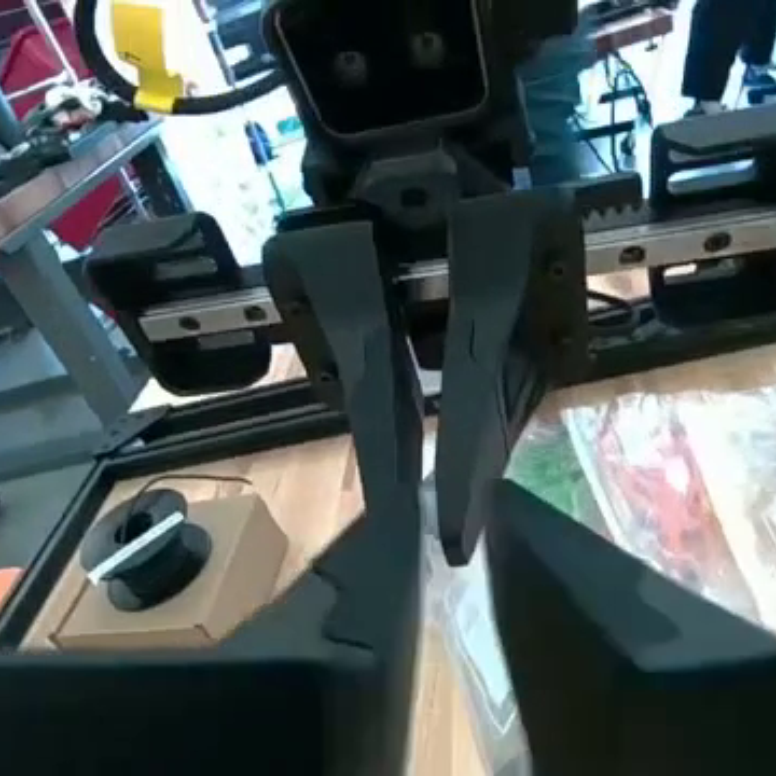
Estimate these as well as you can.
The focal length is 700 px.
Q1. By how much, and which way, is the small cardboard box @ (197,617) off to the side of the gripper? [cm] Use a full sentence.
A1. To line the gripper up with the small cardboard box @ (197,617), it needs to move 12.0 centimetres left.

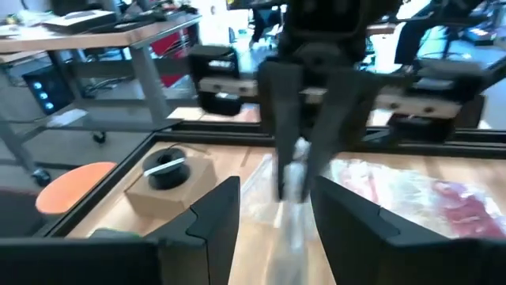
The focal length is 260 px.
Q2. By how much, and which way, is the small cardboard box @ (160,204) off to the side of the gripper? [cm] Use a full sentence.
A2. To line the gripper up with the small cardboard box @ (160,204), it needs to move 15.3 centimetres left.

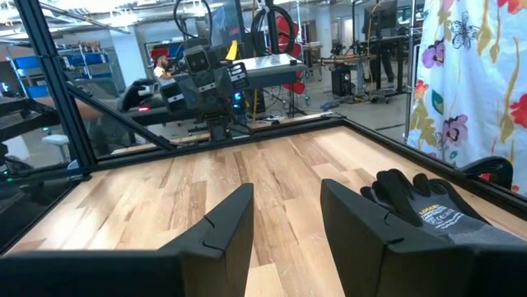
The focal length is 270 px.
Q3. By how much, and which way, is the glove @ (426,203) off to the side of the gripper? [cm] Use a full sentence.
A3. To line the gripper up with the glove @ (426,203), it needs to move 21.6 centimetres right.

